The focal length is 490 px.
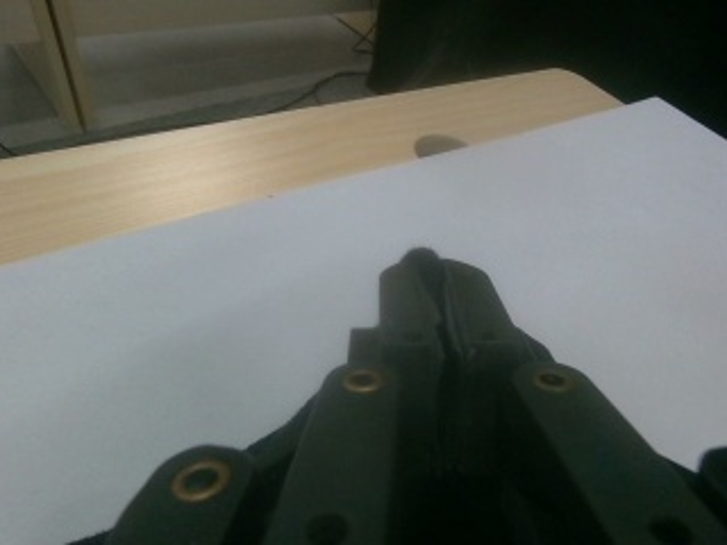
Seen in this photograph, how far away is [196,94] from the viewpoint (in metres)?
1.52

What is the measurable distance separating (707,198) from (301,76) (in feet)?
5.17

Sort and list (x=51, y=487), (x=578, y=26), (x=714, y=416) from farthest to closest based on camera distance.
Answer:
(x=578, y=26), (x=714, y=416), (x=51, y=487)

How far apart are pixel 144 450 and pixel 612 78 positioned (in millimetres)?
1204

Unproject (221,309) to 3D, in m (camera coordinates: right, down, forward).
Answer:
(-0.060, 0.016, 0.210)

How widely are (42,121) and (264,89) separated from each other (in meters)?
0.63

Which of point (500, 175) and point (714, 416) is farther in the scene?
point (500, 175)

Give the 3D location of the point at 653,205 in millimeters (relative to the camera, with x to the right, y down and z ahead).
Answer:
(197, -45, 325)

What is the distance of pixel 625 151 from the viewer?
372mm

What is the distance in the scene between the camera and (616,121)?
40.5cm

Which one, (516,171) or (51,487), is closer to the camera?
(51,487)

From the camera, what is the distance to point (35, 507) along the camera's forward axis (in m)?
0.15

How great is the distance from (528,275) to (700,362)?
93 millimetres

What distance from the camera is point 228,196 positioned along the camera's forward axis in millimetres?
287

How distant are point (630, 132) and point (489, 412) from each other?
40.0cm

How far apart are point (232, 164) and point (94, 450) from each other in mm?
191

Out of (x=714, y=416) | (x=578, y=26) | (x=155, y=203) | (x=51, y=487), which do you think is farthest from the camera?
(x=578, y=26)

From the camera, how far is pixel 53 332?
190 millimetres

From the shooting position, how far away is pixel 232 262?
22.9 cm

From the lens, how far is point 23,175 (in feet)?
0.89

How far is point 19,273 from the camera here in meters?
0.20

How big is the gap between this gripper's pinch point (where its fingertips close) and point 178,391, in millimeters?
113

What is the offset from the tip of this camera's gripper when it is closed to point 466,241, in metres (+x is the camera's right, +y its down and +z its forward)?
(0.042, -0.024, 0.154)

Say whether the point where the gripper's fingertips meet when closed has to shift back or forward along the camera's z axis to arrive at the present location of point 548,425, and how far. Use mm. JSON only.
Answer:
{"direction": "back", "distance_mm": 52}

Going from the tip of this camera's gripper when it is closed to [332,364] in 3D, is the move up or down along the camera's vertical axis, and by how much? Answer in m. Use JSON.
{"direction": "down", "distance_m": 0.030}

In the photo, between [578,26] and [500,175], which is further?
[578,26]

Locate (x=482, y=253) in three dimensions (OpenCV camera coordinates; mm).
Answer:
(64, -10, 263)
